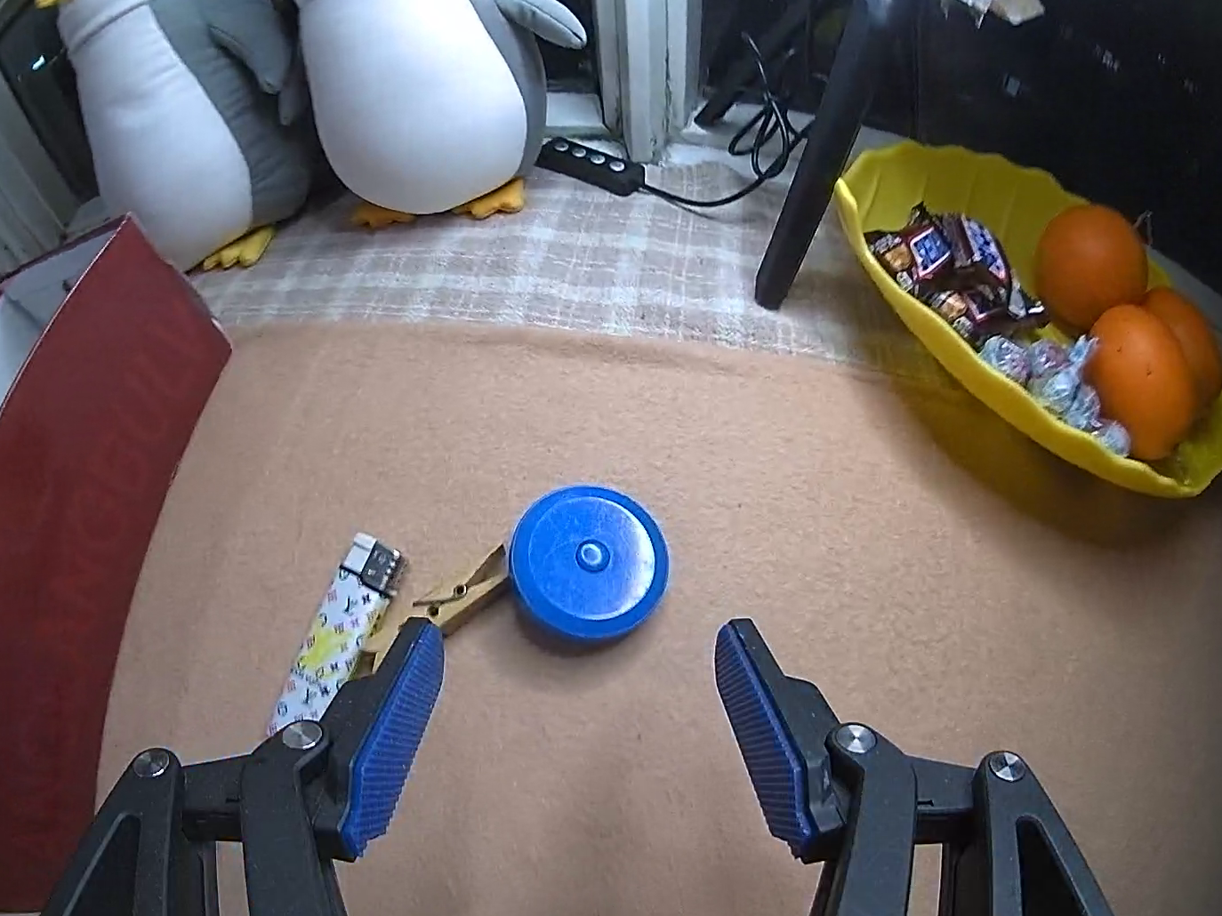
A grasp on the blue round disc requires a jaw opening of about 2in.
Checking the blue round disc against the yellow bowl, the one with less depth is the blue round disc.
